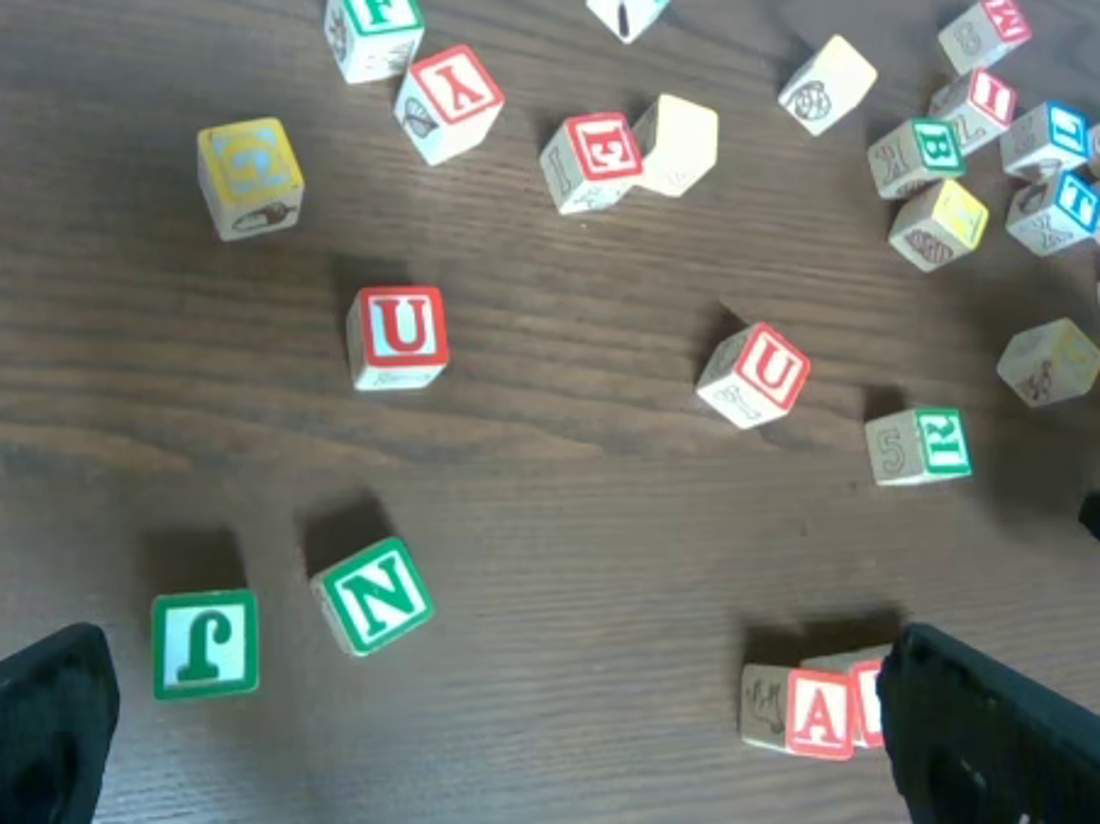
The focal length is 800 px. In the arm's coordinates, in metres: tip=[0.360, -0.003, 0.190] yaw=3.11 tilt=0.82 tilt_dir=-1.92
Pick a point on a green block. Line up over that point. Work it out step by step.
Green block: at (374, 596)
Going straight down, the gripper lands at: (298, 654)
Error right in the image ≈ 0.019 m
Error up in the image ≈ 0.019 m
Image right, in the arm's axes = (cos(yaw), sin(yaw)) = (cos(3.11), sin(3.11)) = (-1.000, 0.032)
Image up, in the arm's axes = (-sin(yaw), cos(yaw)) = (-0.032, -1.000)
Move = error right * image right + error up * image up = 0.019 * (-1.000, 0.032) + 0.019 * (-0.032, -1.000) = (-0.020, -0.018) m
Goal = tip + move = (0.360, -0.003) + (-0.020, -0.018) = (0.340, -0.021) m
Distance to move = sqrt((-0.020)^2 + (-0.018)^2) = 0.027 m
Lined up to begin with (within 0.02 m)? 0.027 >= 0.02, so no
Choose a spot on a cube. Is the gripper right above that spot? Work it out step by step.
Cube: at (206, 622)
Going straight down, the gripper lands at: (298, 654)
Error right in the image ≈ -0.031 m
Error up in the image ≈ 0.009 m
Image right, in the arm's axes = (cos(yaw), sin(yaw)) = (cos(3.11), sin(3.11)) = (-1.000, 0.032)
Image up, in the arm's axes = (-sin(yaw), cos(yaw)) = (-0.032, -1.000)
Move = error right * image right + error up * image up = -0.031 * (-1.000, 0.032) + 0.009 * (-0.032, -1.000) = (0.031, -0.010) m
Goal = tip + move = (0.360, -0.003) + (0.031, -0.010) = (0.391, -0.013) m
Distance to move = sqrt(0.031^2 + (-0.010)^2) = 0.033 m
Lined up (within 0.02 m)? 0.033 >= 0.02, so no
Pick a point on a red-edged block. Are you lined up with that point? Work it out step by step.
Red-edged block: at (818, 739)
Going straight down, the gripper lands at: (298, 654)
Error right in the image ≈ 0.190 m
Error up in the image ≈ -0.028 m
Image right, in the arm's axes = (cos(yaw), sin(yaw)) = (cos(3.11), sin(3.11)) = (-1.000, 0.032)
Image up, in the arm's axes = (-sin(yaw), cos(yaw)) = (-0.032, -1.000)
Move = error right * image right + error up * image up = 0.190 * (-1.000, 0.032) + (-0.028) * (-0.032, -1.000) = (-0.189, 0.034) m
Goal = tip + move = (0.360, -0.003) + (-0.189, 0.034) = (0.171, 0.031) m
Distance to move = sqrt((-0.189)^2 + 0.034^2) = 0.192 m
Lined up (within 0.02 m)? 0.192 >= 0.02, so no
